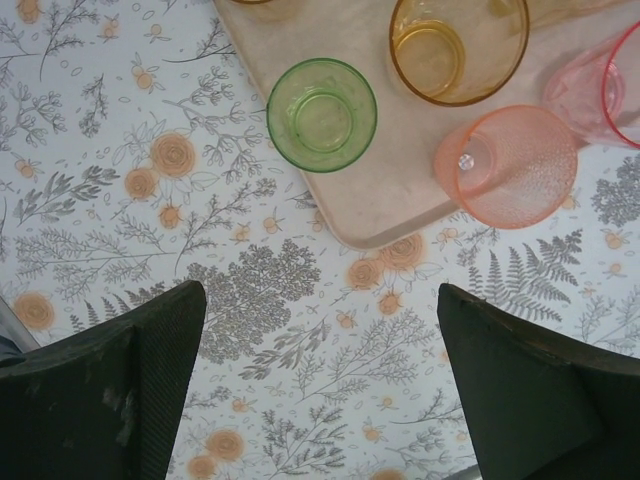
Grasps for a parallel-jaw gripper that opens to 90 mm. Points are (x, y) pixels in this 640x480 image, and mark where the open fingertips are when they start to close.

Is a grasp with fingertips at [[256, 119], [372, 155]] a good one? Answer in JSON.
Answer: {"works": true}

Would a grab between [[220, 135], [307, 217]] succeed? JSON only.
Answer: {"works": false, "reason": "misses"}

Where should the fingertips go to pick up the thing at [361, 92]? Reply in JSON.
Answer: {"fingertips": [[275, 72], [362, 161]]}

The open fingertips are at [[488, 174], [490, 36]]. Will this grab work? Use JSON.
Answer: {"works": false, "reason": "blocked"}

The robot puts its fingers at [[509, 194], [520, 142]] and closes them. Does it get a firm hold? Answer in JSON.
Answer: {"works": false, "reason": "too_narrow"}

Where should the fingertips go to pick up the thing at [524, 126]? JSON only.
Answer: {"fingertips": [[452, 212], [474, 108]]}

